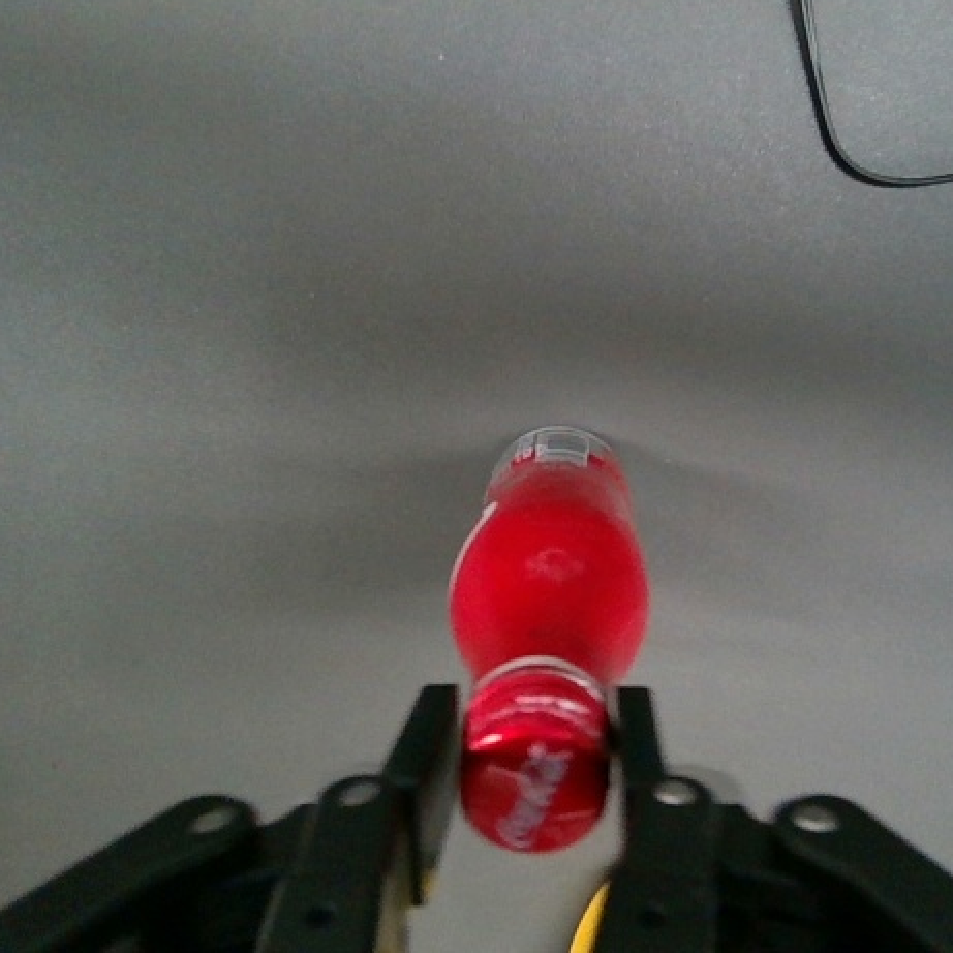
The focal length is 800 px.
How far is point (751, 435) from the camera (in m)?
0.31
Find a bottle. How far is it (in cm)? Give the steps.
Pixel: (550, 590)
Endpoints: (455, 639), (641, 639)
Span in pixels = 641 - 455 = 186 px
Real span ~ 4.4 cm
Depth = focal length * real span / span in pixels = 800 * 4.4 / 186 = 18.9 cm
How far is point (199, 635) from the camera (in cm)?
31.7
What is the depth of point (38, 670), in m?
0.32
